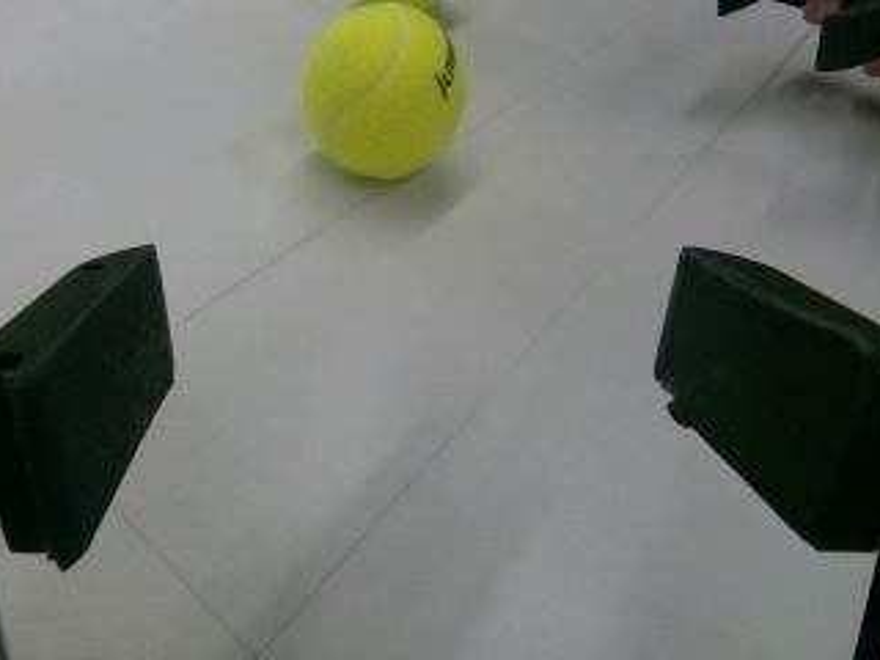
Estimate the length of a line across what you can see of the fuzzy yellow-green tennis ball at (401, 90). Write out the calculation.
True span ≈ 6.2 cm
Edges: (303, 90), (466, 90)
Span in pixels = 466 − 303 = 163 px
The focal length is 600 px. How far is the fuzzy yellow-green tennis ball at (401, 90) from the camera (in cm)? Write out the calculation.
Depth = focal length × true span ÷ span in pixels = 600 × 6.2 ÷ 163 = 22.8 cm
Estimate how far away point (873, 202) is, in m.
0.28
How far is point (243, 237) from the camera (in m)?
0.23
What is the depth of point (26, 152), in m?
0.25
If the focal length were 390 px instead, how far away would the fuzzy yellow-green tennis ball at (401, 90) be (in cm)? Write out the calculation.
Depth = focal length × true span ÷ span in pixels = 390 × 6.2 ÷ 163 = 14.8 cm
